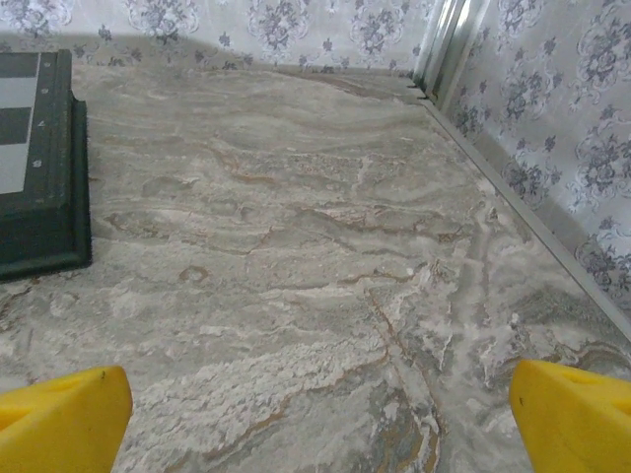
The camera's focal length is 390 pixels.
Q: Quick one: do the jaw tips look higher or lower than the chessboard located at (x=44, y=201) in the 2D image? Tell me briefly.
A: In the 2D image, the jaw tips appear lower than the chessboard located at (x=44, y=201).
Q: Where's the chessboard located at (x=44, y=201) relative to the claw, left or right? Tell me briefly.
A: My answer: left.
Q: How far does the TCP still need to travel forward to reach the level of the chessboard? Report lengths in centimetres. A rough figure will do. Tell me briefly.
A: Something like 9 cm.
